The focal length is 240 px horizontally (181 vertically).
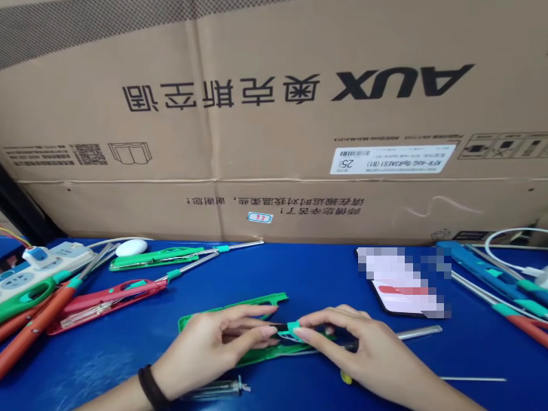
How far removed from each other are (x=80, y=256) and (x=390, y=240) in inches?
21.97

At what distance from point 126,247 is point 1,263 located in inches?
11.37

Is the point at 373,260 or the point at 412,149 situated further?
the point at 373,260

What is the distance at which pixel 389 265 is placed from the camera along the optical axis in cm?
43.1

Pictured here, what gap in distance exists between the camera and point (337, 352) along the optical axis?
21.4 cm

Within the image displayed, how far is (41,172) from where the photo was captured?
35.8 cm

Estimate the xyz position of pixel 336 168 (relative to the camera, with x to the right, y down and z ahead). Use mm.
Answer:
(85, -67, 372)

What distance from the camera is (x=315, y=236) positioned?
0.47m

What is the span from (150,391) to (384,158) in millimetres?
421

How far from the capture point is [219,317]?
0.22 metres

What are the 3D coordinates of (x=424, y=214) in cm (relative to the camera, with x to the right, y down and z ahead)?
(24.0, 2.2, 44.4)

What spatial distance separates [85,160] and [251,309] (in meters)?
0.38

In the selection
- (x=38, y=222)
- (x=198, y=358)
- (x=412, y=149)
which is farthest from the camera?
(x=38, y=222)

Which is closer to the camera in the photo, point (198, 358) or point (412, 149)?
point (198, 358)

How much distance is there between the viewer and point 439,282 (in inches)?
15.22

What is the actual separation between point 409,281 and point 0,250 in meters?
0.78

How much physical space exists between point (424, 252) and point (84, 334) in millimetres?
521

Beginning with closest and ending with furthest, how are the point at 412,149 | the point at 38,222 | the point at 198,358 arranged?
the point at 198,358 < the point at 412,149 < the point at 38,222

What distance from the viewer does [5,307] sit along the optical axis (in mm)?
246

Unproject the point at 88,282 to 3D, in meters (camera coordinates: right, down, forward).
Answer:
(-0.298, 0.164, 0.331)

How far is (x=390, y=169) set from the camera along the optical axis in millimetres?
378

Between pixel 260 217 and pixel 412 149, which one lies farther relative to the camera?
pixel 260 217

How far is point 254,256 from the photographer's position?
1.423 feet
